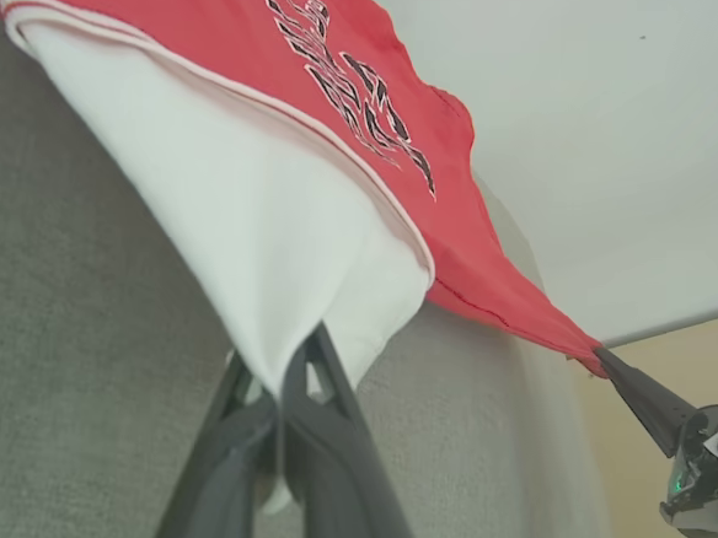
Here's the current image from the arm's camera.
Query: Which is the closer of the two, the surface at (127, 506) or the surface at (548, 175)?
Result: surface at (127, 506)
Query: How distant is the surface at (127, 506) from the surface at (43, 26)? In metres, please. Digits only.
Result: 0.138
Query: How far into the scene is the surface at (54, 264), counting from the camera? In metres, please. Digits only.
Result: 0.164
